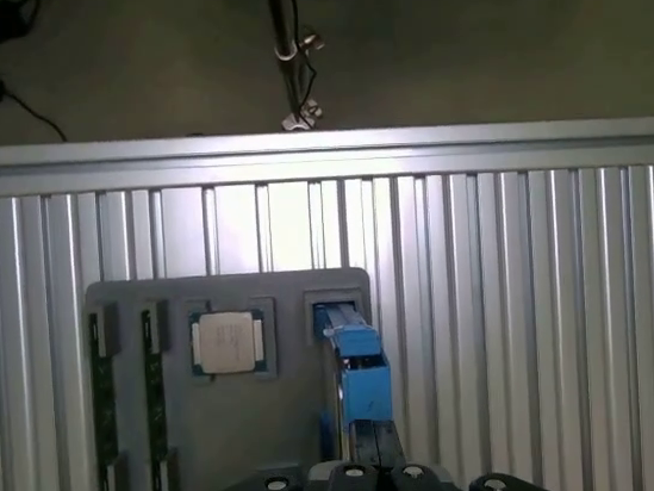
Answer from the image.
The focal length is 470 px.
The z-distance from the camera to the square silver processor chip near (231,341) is 32.4 centimeters.
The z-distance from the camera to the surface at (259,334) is 32.6 centimeters.
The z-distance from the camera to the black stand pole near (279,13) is 42.3 centimeters.
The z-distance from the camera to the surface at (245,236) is 35.0 centimeters.
